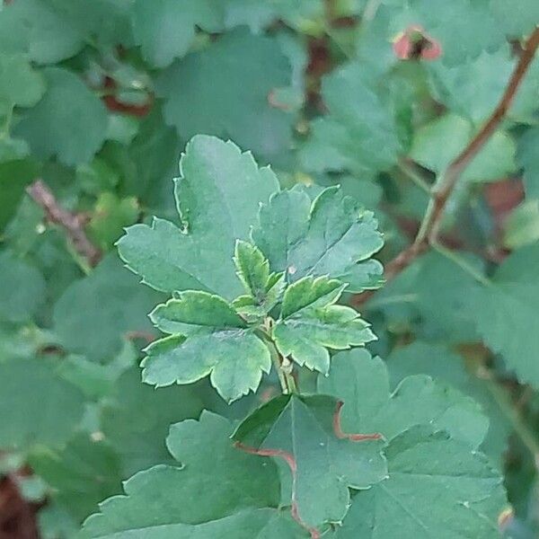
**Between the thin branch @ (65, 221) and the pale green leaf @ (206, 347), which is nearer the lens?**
The pale green leaf

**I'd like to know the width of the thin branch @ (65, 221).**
0.4 centimeters

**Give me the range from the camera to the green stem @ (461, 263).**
35.2 centimeters

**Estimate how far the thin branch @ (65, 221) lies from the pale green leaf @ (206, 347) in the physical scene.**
12.9 centimeters

